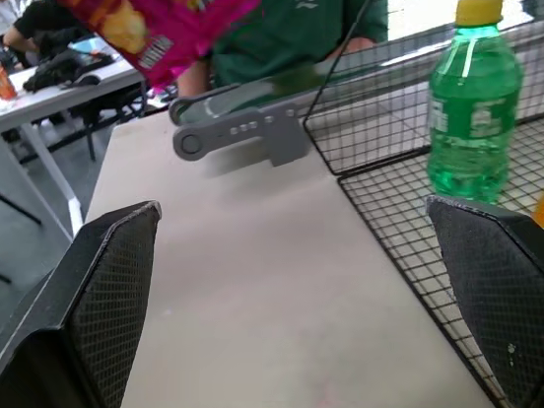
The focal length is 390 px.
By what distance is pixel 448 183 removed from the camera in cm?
32.4

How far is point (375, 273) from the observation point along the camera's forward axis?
0.289 m

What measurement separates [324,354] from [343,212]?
144 millimetres

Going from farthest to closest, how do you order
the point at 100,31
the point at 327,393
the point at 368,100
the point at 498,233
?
the point at 368,100
the point at 100,31
the point at 327,393
the point at 498,233

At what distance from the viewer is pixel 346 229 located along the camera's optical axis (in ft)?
1.103

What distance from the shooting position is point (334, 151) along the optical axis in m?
0.440

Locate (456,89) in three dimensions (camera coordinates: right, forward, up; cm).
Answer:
(13.1, 27.8, 8.2)

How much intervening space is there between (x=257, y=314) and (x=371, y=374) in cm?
8.9

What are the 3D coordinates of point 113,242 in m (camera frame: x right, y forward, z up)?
(-0.030, 0.073, -0.007)

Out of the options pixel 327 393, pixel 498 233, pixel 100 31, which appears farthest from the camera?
pixel 100 31

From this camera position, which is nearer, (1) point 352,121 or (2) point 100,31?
(2) point 100,31

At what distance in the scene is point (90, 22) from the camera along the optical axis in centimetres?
32.3

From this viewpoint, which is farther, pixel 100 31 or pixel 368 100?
pixel 368 100

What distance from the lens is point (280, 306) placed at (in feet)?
0.931

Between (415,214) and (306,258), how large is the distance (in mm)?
99

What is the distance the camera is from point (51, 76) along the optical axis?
96.6 centimetres

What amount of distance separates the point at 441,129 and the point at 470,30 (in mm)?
72

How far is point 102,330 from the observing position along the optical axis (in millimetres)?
66

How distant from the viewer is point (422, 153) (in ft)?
1.309

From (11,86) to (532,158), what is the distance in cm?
114.8

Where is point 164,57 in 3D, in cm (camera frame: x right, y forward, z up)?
(-9.8, 34.7, 13.4)

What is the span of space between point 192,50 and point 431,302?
0.928 feet

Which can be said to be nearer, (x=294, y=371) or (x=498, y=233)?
(x=498, y=233)
